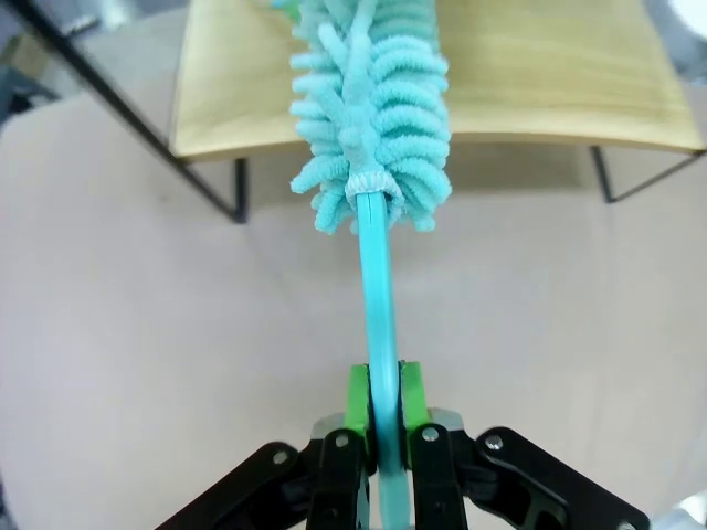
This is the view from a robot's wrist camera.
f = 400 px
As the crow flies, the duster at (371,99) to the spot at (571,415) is 37.3 cm.
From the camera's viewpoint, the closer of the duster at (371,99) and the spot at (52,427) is the duster at (371,99).
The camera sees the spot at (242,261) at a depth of 37.1 cm.
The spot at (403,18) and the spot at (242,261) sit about 27.9 cm from each other.
